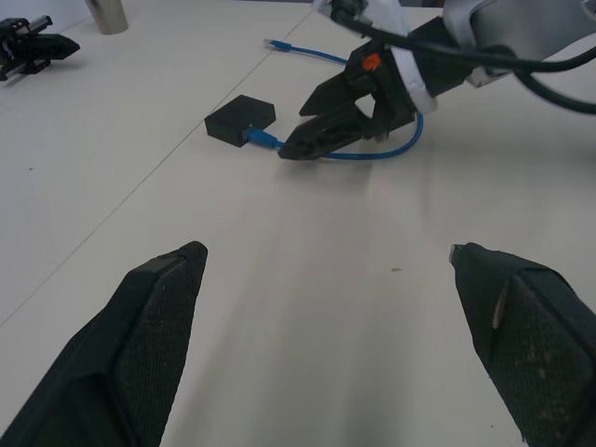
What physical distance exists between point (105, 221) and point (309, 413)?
20.8cm

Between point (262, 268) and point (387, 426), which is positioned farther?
point (262, 268)

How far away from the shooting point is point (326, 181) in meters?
0.295

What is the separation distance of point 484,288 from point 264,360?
14.4 centimetres

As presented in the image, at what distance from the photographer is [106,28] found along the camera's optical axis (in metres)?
0.538

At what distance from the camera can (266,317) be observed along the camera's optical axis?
0.217m

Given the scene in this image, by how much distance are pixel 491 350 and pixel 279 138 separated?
0.284 m

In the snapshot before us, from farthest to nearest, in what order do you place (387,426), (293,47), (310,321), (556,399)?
(293,47), (310,321), (387,426), (556,399)

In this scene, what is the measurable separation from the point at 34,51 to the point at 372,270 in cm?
49.0

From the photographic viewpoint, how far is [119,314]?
0.065 m

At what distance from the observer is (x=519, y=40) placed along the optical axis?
209 mm

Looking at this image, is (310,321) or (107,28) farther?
(107,28)

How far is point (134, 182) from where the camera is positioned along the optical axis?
309 millimetres

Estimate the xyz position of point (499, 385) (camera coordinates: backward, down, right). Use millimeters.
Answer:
(-77, 34, 43)

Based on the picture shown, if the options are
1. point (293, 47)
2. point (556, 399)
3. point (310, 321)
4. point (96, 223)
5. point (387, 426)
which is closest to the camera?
point (556, 399)

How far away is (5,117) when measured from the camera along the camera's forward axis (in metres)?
0.409

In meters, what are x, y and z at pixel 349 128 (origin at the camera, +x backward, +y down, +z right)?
(-0.265, -0.070, 0.037)

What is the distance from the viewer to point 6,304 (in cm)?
23.4

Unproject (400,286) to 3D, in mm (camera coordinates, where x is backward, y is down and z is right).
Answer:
(-225, 38, 63)

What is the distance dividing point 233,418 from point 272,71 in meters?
0.374

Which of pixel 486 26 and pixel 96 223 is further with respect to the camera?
pixel 96 223

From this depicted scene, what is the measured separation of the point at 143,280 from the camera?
73mm

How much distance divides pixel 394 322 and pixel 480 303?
0.132 metres
